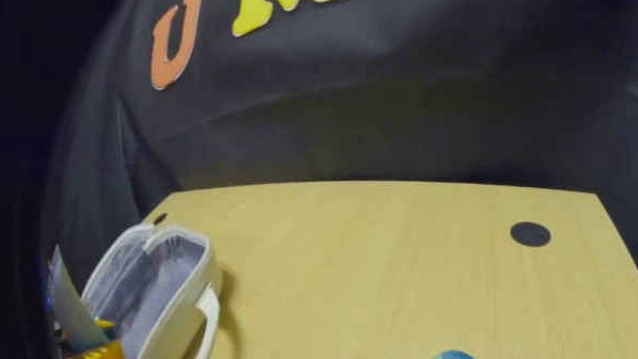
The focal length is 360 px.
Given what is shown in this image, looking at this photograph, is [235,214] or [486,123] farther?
[235,214]

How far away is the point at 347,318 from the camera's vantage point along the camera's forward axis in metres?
0.319

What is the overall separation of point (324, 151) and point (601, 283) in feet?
1.659

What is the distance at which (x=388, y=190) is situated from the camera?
552mm

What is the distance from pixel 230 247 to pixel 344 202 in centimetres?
20.1

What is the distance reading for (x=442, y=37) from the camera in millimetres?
435

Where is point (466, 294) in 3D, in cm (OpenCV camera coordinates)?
(14.8, 13.4, 30.4)

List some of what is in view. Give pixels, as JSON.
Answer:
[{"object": "suitcase", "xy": [157, 295]}]

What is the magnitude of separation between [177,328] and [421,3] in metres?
0.549

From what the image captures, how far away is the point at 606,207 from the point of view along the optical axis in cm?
42.3

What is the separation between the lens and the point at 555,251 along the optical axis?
1.066 ft

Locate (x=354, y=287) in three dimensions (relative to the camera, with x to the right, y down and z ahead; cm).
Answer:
(3.6, 13.5, 36.1)

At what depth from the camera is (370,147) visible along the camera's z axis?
0.576 metres

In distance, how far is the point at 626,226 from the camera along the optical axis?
1.358 ft

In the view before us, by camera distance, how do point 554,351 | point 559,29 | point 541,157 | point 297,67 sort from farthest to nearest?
1. point 297,67
2. point 541,157
3. point 559,29
4. point 554,351

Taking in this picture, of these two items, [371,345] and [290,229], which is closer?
[371,345]

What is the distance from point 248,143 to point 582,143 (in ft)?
2.048

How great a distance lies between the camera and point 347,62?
1.712 ft
